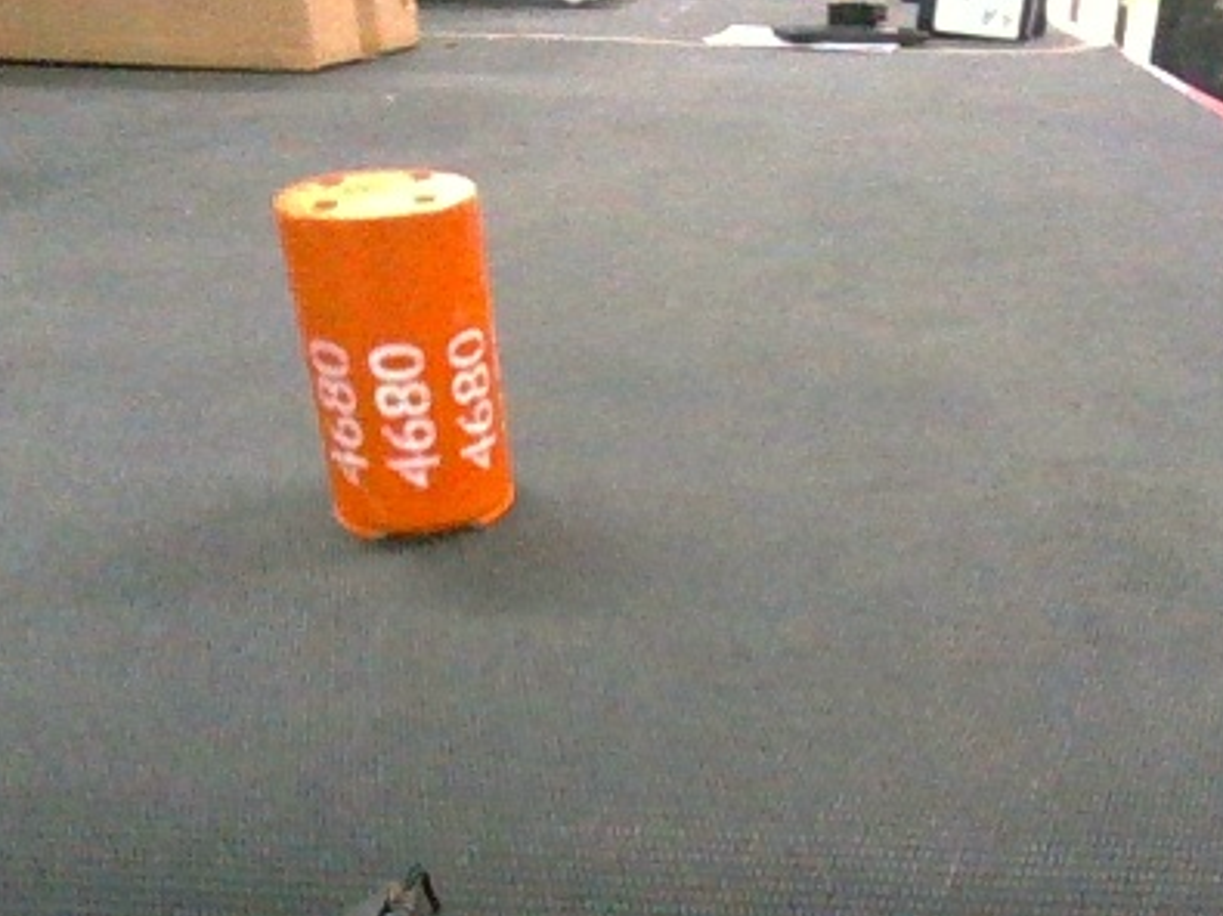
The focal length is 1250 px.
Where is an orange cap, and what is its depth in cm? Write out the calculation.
Pixel: (400, 351)
Edges: (371, 172), (432, 535)
Size in the image = sqrt((432 - 371)**2 + (535 - 172)**2) = 368 px
Physical size ~ 8.8 cm
Distance = focal length * physical size / size in the image = 1250 * 8.8 / 368 = 29.9 cm
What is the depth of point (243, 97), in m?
0.96
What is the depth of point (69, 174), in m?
0.71
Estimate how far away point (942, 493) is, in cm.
34.7
